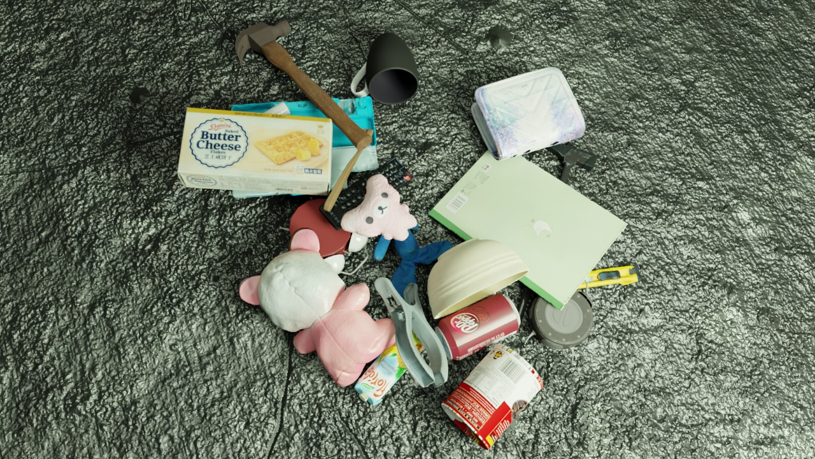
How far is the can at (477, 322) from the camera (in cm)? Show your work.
Edges: (442, 343), (516, 307)
True size across the line of sight ≈ 11.9 cm
Size in pixels = sqrt((516 - 442)^2 + (343 - 307)^2) = 82 px
Focal length ≈ 580 px
Distance = focal length * true size / size in pixels = 580 * 11.9 / 82 = 84.2 cm
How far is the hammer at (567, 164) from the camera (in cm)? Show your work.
Edges: (596, 155), (521, 312)
True size across the line of sight ≈ 27.8 cm
Size in pixels = sqrt((596 - 521)^2 + (312 - 155)^2) = 174 px
Distance = focal length * true size / size in pixels = 580 * 27.8 / 174 = 92.7 cm
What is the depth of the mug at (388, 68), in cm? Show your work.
Edges: (385, 32), (385, 104)
True size across the line of sight ≈ 11.9 cm
Size in pixels = 104 - 32 = 72 px
Distance = focal length * true size / size in pixels = 580 * 11.9 / 72 = 95.9 cm
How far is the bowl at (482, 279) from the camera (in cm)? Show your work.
Edges: (430, 308), (525, 264)
True size across the line of sight ≈ 14.9 cm
Size in pixels = sqrt((525 - 430)^2 + (308 - 264)^2) = 105 px
Distance = focal length * true size / size in pixels = 580 * 14.9 / 105 = 82.3 cm
